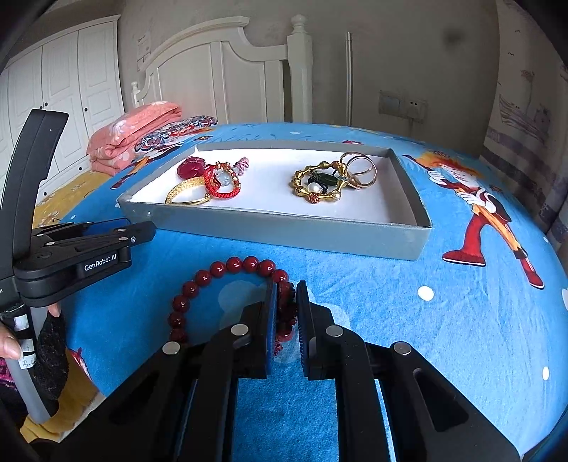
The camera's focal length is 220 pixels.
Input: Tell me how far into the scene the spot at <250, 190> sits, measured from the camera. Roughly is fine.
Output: Around 23 centimetres
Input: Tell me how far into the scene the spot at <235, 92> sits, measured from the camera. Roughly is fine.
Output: Around 85 centimetres
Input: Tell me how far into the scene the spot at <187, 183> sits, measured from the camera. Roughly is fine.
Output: Around 25 centimetres
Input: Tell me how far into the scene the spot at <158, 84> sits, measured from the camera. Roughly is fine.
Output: Around 103 centimetres
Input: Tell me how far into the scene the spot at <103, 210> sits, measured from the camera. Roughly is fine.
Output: Around 24 centimetres
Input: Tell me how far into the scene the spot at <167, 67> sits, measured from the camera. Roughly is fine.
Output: Around 91 centimetres
